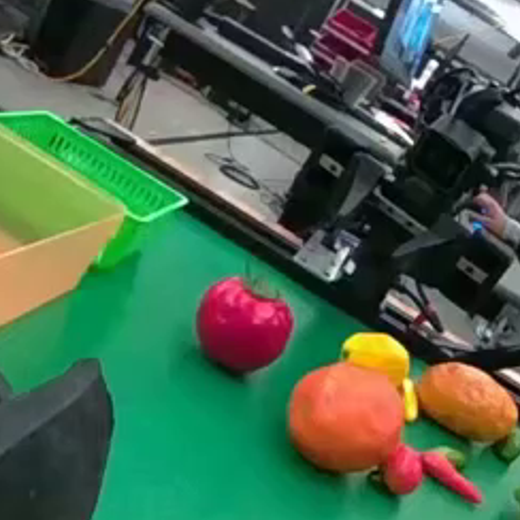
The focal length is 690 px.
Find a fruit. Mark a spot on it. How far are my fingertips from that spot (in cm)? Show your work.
Where the fingertips would meet: pixel (372, 391), depth ≈ 11.0 cm
Fruit: pixel (342, 403), depth ≈ 43.9 cm
Ahead = object depth − fingertip depth = 43.9 − 11.0 = 32.9 cm
Right of the fingertips ≈ 1.1 cm
Down from the fingertips ≈ 6.5 cm
Straight-line distance = √(ahead² + right² + down²) = √(32.9² + 1.1² + 6.5²) = 33.6 cm
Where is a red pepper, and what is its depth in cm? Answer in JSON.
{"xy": [437, 465], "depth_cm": 53.8}
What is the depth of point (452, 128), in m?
0.563
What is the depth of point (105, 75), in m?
4.209
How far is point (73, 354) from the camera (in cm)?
41.4
